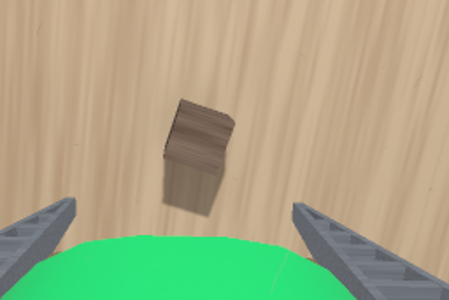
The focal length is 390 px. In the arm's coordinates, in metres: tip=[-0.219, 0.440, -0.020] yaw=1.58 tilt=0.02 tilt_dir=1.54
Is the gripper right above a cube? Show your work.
Cube: at (199, 137)
Going straight down, the gripper lands at: (183, 177)
Error right in the image ≈ 0.005 m
Error up in the image ≈ 0.022 m
Image right, in the arm's axes = (cos(yaw), sin(yaw)) = (cos(1.58), sin(1.58)) = (-0.009, 1.000)
Image up, in the arm's axes = (-sin(yaw), cos(yaw)) = (-1.000, -0.009)
Move = error right × image right + error up × image up = 0.005 × (-0.009, 1.000) + 0.022 × (-1.000, -0.009) = (-0.022, 0.005) m
Target = tip + move = (-0.219, 0.440) + (-0.022, 0.005) = (-0.241, 0.445) m
Distance to move = √((-0.022)² + 0.005²) = 0.023 m
Lined up (within 0.02 m)? 0.023 ≥ 0.02, so no
